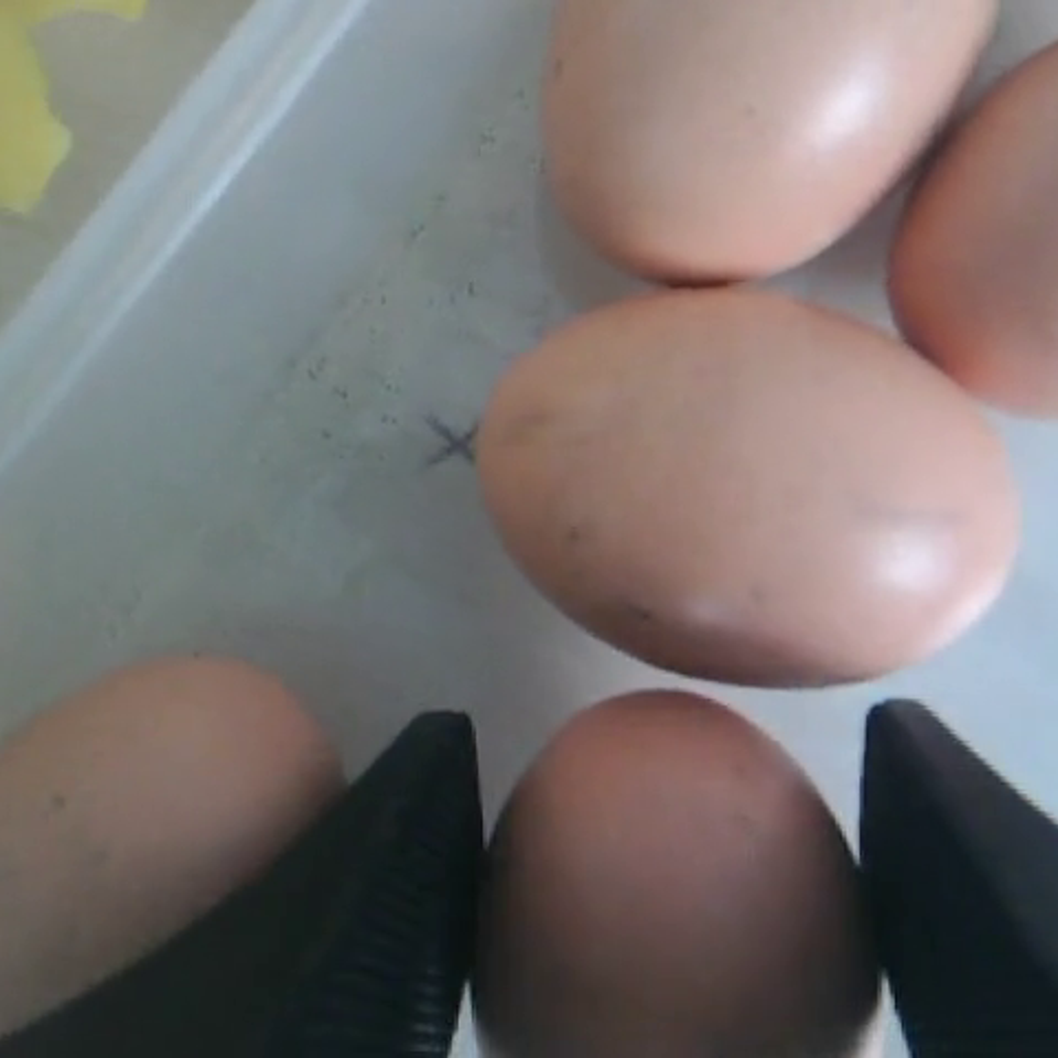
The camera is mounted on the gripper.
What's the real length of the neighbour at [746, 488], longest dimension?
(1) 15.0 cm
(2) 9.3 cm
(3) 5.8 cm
(3) 5.8 cm
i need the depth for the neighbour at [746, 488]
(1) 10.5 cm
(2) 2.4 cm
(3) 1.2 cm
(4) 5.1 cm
(1) 10.5 cm
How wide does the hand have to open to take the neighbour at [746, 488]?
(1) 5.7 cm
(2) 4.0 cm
(2) 4.0 cm
